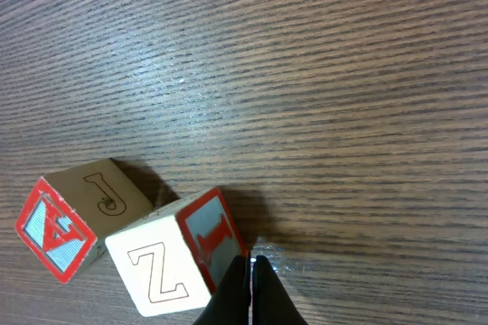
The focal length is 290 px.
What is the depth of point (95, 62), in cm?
11.6
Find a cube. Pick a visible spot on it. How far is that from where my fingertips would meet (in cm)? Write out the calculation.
Where the fingertips would meet: at (250, 269), depth ≈ 9.5 cm
Cube: at (174, 249), depth ≈ 8.6 cm
Ahead = object depth − fingertip depth = 8.6 − 9.5 = -0.9 cm
Right of the fingertips ≈ -2.2 cm
Down from the fingertips ≈ -0.9 cm
Straight-line distance = √(ahead² + right² + down²) = √((-0.9)² + (-2.2)² + (-0.9)²) = 2.5 cm
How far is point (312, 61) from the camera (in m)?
0.091
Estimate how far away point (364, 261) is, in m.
0.098
